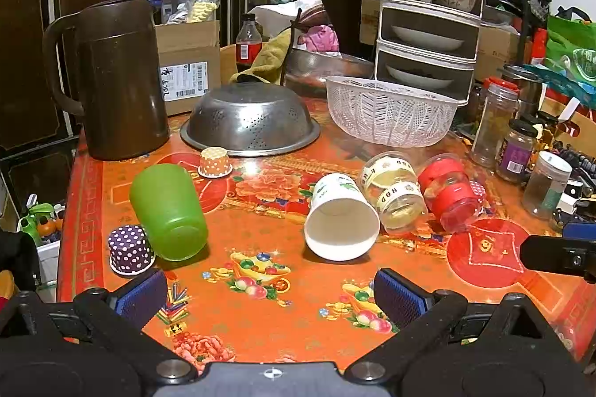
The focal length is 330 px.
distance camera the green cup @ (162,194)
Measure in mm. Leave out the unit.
310

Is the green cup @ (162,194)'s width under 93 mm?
Yep.

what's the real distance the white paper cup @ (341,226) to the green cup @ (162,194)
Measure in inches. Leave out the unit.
6.9

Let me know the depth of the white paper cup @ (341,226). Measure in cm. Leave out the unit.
31.2

